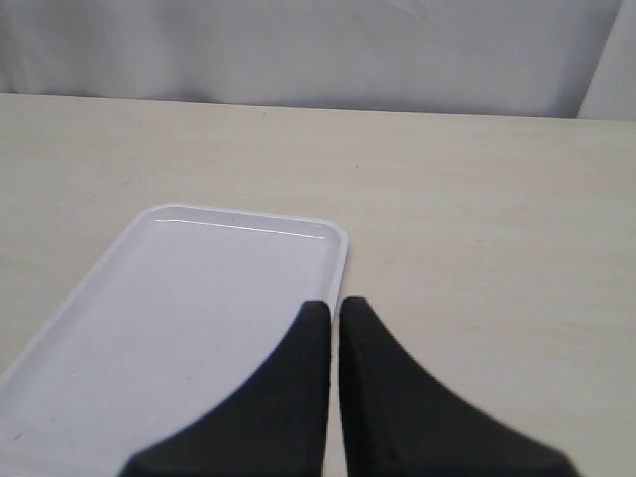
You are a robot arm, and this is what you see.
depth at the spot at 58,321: 14 inches
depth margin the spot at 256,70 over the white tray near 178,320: 11 inches
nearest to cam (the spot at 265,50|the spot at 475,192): The spot at 475,192
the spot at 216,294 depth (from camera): 15 inches
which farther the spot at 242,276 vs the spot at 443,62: The spot at 443,62
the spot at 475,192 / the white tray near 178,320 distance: 12 inches
